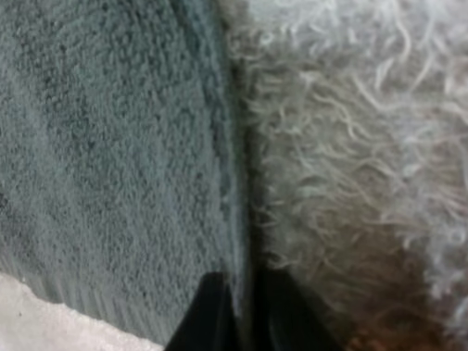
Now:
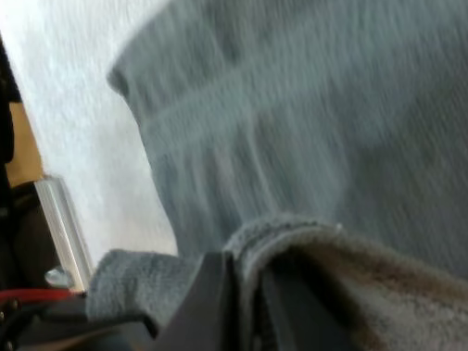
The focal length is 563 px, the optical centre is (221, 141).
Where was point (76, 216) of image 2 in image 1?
out of view
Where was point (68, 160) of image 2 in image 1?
out of view
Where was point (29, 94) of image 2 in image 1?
out of view
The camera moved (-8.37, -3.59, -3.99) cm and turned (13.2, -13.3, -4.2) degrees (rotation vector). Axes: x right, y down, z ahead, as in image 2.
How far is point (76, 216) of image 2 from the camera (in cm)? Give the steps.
Same point in image 1: out of view, so can't triangulate
Depth ≈ 58.5 cm
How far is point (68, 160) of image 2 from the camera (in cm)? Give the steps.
Same point in image 1: out of view, so can't triangulate
Depth ≈ 55.5 cm
